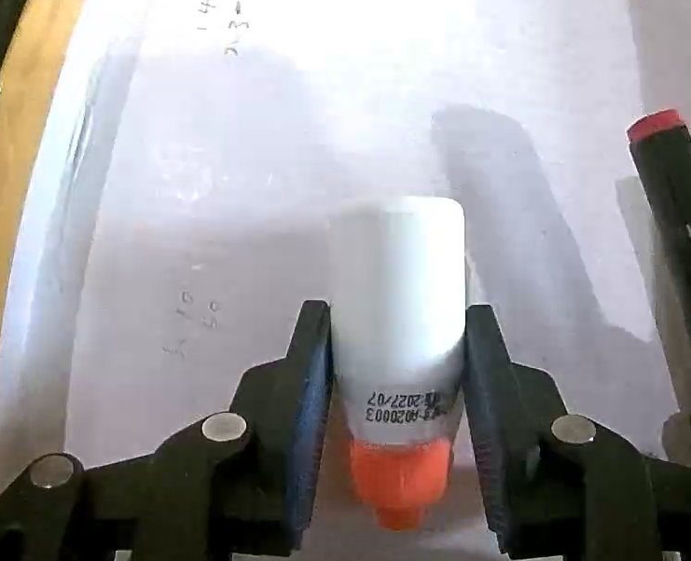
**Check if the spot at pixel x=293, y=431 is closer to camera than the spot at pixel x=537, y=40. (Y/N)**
Y

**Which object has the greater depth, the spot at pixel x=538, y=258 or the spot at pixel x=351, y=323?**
The spot at pixel x=538, y=258

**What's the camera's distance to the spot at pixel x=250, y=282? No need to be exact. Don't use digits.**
Fourteen centimetres

